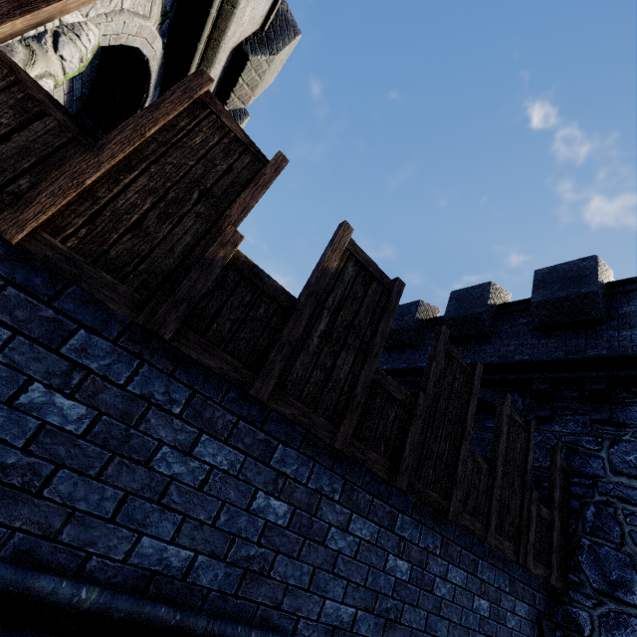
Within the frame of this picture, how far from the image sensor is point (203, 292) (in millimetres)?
2516

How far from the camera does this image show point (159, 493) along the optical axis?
2.38 m

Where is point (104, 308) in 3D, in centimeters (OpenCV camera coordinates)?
(-160, -8, 237)

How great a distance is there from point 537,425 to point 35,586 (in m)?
8.61

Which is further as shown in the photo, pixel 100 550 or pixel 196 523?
pixel 196 523

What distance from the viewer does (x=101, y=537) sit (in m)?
2.13

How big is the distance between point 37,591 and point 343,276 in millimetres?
3301

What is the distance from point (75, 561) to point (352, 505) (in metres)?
2.39

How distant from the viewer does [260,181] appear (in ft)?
10.0

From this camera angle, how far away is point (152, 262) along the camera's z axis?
2.40m

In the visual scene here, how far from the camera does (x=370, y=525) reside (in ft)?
11.4

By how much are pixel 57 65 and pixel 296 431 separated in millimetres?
4034

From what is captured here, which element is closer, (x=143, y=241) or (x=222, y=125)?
(x=143, y=241)

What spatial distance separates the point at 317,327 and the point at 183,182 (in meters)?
1.74

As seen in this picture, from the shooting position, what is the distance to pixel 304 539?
299 centimetres

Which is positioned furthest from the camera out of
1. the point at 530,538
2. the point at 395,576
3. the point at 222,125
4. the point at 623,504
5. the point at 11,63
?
the point at 623,504

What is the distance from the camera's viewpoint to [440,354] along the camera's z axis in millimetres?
4312

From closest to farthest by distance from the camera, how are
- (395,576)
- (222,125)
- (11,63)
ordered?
(11,63), (222,125), (395,576)

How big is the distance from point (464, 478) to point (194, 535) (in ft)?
11.2

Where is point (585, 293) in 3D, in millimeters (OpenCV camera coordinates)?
(6142, -583, 7320)

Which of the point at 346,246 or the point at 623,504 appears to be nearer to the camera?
the point at 346,246

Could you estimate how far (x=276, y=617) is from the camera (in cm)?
272

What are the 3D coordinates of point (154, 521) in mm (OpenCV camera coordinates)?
(-1196, 1479, 2326)
